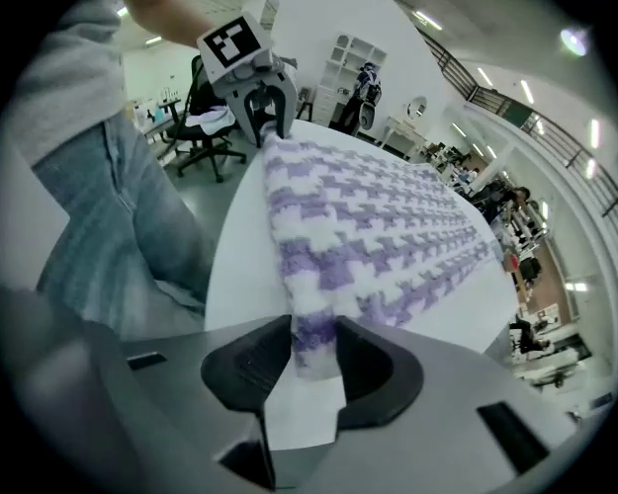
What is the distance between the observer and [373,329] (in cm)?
8.0

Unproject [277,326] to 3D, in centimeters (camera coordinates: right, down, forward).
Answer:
(-2.0, 5.1, 8.7)

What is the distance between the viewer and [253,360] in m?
0.06

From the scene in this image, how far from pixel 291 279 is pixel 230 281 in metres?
0.05

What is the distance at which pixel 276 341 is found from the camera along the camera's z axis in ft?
0.28

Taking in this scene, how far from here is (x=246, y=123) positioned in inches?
6.72

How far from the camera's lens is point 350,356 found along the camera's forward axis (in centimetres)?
7.8

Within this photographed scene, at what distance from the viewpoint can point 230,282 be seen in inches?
4.74

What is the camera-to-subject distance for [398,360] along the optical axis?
4.8 centimetres

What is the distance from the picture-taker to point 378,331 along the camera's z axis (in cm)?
7.7

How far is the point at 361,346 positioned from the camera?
71 millimetres

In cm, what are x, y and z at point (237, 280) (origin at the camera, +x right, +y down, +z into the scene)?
(-6.2, 2.9, 12.2)

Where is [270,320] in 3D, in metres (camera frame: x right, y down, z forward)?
(-0.026, 0.050, 0.094)

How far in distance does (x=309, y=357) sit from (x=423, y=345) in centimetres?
8.7
